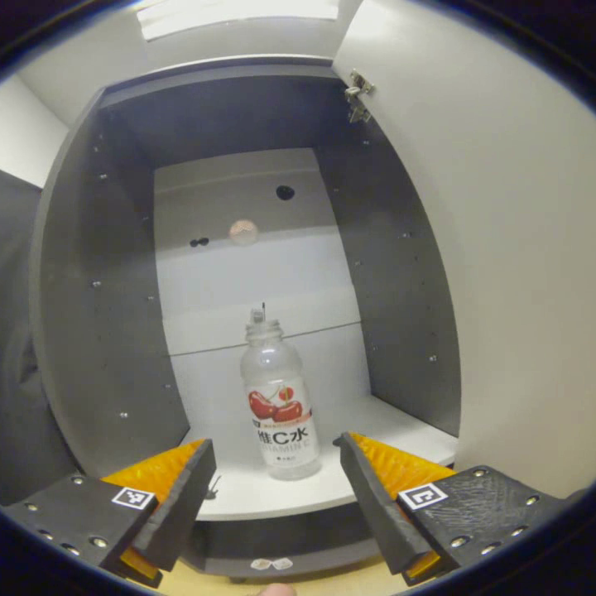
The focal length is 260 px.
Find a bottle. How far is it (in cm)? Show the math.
Position in the image: (270, 365)
Edges: (247, 399), (305, 386)
Apparent size = √((305 − 247)² + (399 − 386)²) = 59 px
True size ≈ 5.8 cm
Distance from the camera = focal length × true size ÷ apparent size = 260 × 5.8 ÷ 59 = 25.6 cm
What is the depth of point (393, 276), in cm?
34.3
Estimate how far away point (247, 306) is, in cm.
48.2
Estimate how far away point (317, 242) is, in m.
0.506
